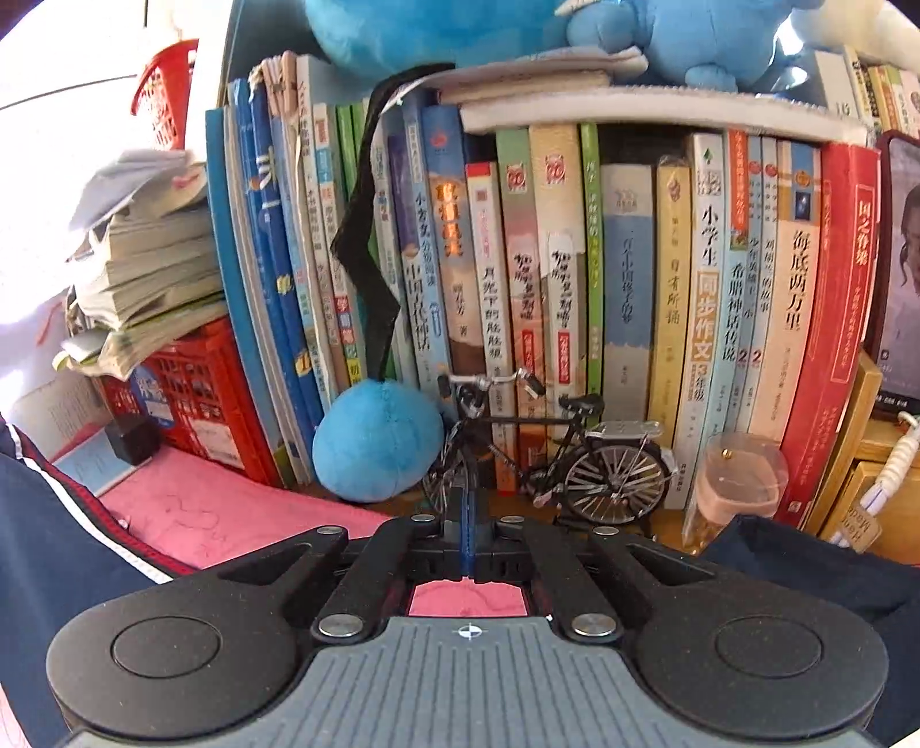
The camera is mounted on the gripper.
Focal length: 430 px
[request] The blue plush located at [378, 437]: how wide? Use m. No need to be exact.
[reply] 0.06 m.
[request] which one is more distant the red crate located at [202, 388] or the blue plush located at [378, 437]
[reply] The red crate.
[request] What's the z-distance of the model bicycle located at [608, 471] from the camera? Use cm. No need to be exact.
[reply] 24 cm.
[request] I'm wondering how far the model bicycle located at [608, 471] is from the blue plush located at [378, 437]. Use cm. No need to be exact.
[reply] 13 cm.
